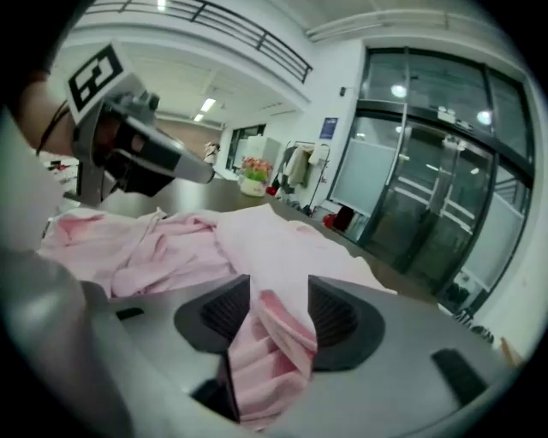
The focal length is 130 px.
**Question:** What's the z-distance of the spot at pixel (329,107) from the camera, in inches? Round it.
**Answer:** 77 in

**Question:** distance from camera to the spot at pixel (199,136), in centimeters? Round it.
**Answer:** 543 cm

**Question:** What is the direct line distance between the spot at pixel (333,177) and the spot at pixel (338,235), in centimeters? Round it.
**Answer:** 217 cm

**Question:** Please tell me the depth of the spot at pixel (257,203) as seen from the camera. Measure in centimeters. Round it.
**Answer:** 55 cm

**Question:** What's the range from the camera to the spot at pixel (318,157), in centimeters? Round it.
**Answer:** 206 cm

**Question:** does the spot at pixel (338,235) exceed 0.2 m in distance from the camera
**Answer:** Yep

